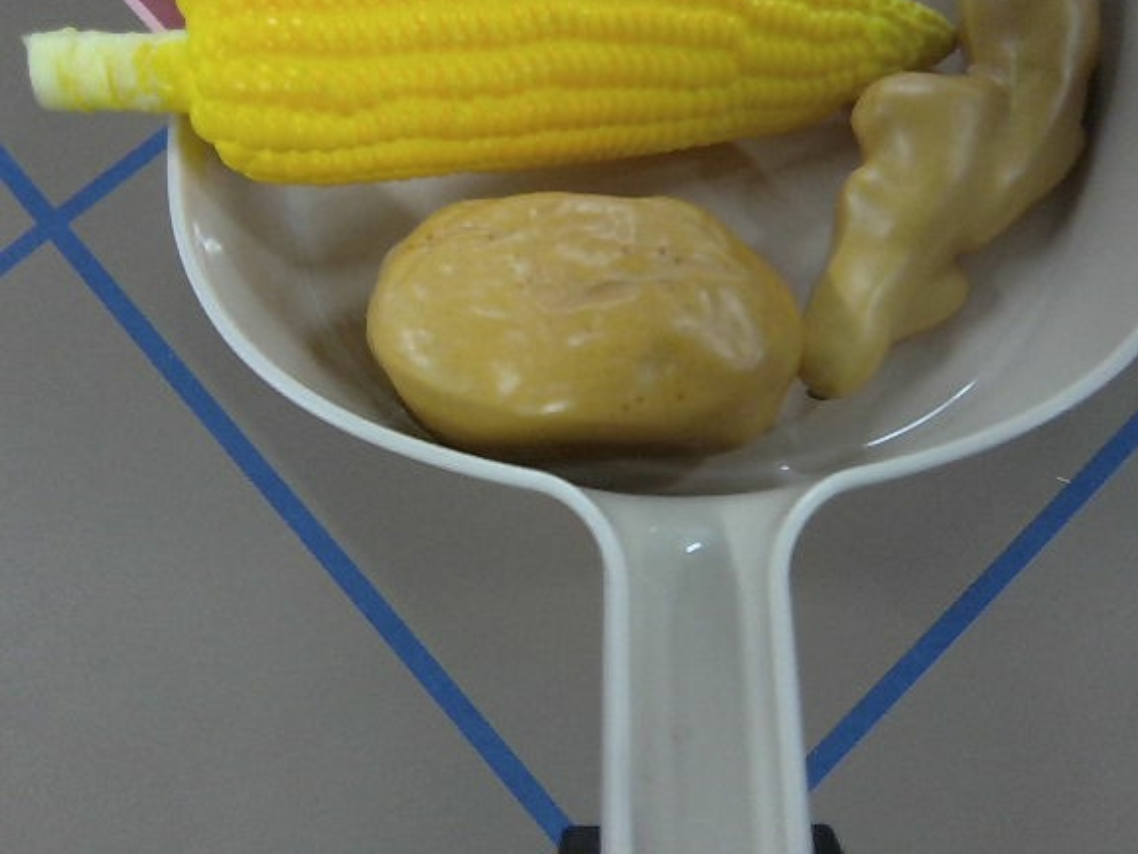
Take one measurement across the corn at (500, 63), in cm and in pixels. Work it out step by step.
Actual size: about 19.3 cm
Opposite edges: (30, 63), (933, 63)
Size in pixels = 933 - 30 = 903 px
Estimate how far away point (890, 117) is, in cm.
20.2
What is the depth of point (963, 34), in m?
0.218
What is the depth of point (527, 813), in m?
0.355
